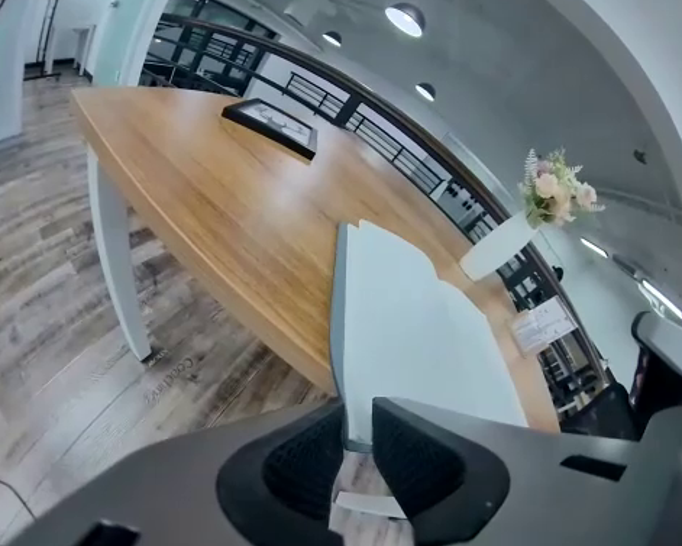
Operator: From where the camera stands, is the surface at column 283, row 123 or the surface at column 432, row 493 closer?
Robot: surface at column 432, row 493
Operator: From this vantage point, how far off is the surface at column 364, row 115? Use cm.
Robot: 549.7
Operator: How much distance separates the camera from the surface at column 299, row 390? Use cm.
Robot: 83.4
